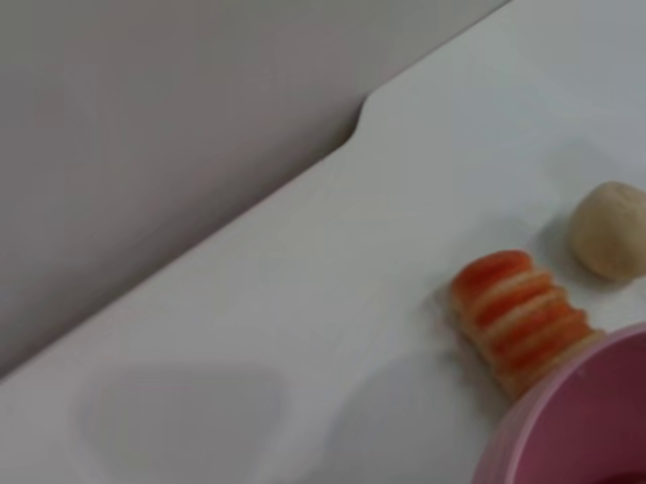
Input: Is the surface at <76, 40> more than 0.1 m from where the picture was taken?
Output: Yes
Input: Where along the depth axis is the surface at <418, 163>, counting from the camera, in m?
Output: ~0.429 m
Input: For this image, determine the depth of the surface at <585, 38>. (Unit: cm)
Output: ~52.1 cm
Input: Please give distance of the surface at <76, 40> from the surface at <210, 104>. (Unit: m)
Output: ~0.096 m
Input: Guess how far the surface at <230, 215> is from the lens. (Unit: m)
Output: ~0.432 m
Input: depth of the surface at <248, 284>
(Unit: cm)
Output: ~36.5 cm
